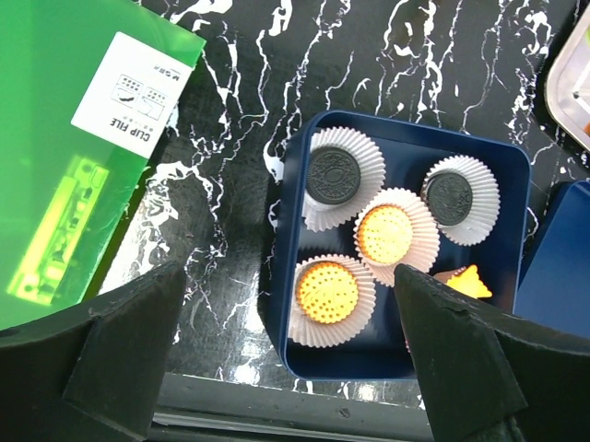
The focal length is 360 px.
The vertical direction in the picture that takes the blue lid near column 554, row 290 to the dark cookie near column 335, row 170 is up.
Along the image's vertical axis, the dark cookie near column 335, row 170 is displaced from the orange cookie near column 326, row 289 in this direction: up.
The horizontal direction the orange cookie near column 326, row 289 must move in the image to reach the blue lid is right.
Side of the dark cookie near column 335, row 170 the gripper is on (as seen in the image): left
